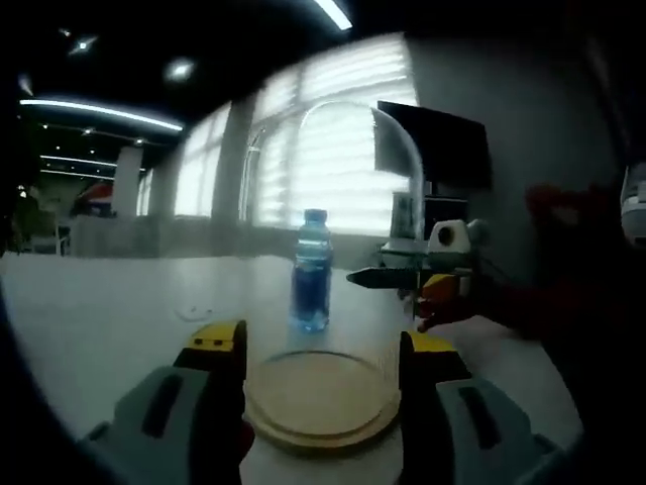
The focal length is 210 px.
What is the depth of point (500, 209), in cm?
89.1
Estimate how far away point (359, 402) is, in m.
0.16
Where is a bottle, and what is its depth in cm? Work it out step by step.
Pixel: (313, 265)
Endpoints: (308, 331), (315, 209)
Apparent size = sqrt((315 - 308)^2 + (331 - 209)^2) = 122 px
Actual size: about 21.2 cm
Distance = focal length * actual size / apparent size = 210 * 21.2 / 122 = 36.5 cm
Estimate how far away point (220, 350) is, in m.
0.07
